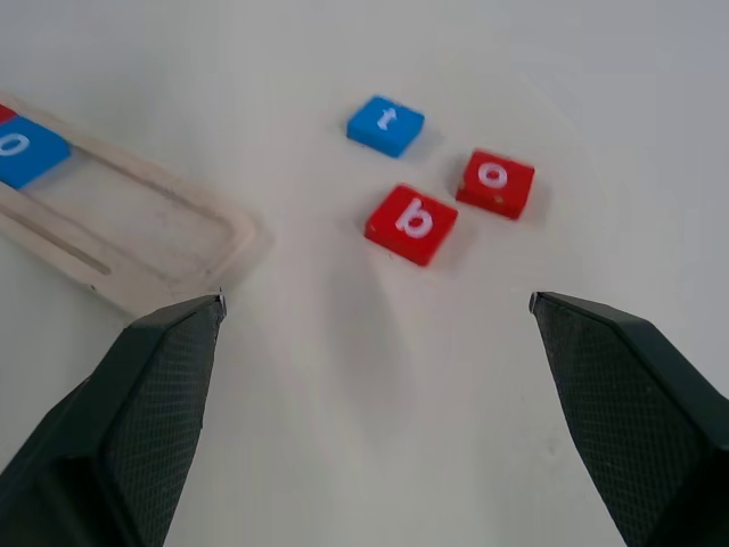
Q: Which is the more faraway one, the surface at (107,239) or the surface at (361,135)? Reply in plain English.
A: Farther: the surface at (361,135)
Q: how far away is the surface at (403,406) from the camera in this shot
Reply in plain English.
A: It's about 15.6 cm away.
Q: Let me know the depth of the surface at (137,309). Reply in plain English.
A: I'd say 17.1 cm.
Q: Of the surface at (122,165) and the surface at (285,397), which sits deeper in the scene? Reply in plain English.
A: The surface at (122,165) is the more distant one.
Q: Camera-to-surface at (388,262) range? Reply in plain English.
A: Roughly 18.9 cm.
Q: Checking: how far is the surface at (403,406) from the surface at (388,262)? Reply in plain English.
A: I'd say 6.1 cm.
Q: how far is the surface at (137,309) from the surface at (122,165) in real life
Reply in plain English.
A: Around 8.3 cm, point to point.
